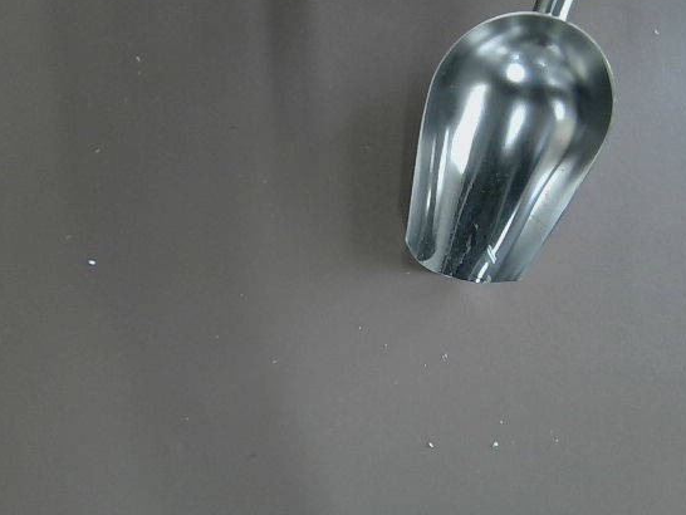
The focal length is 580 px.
### How long would a straight line from the point at (1, 351) to the point at (604, 83) be? In cm, please.
36.6

### Distance from camera to the point at (604, 83): does it exceed 60 cm? (Y/N)
N

### depth of the point at (145, 417)
In cm, please.
35.0

### In this picture, how far from the camera is the point at (1, 351)? In cm, please.
34.5

